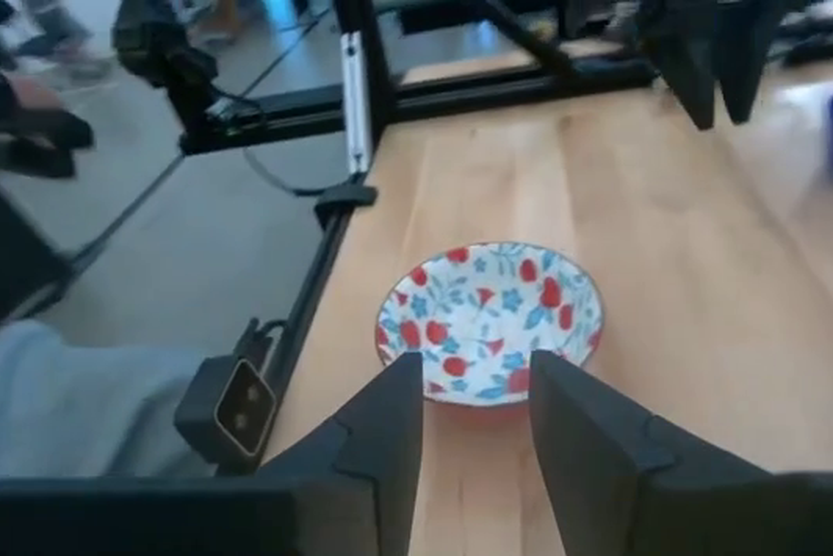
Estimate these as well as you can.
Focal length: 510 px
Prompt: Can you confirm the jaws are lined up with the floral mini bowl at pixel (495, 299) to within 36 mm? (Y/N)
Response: N

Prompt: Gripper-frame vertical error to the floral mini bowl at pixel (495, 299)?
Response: Shift 66 mm down.

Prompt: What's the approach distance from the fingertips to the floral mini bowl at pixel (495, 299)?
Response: About 203 mm, forward only.

